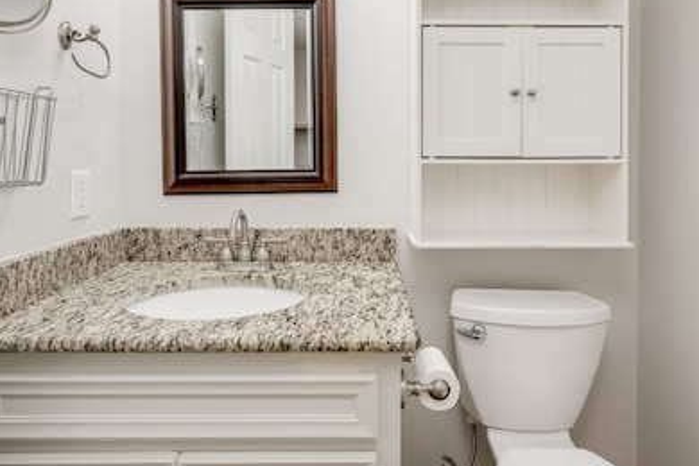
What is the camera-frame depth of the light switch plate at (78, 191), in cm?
137.3
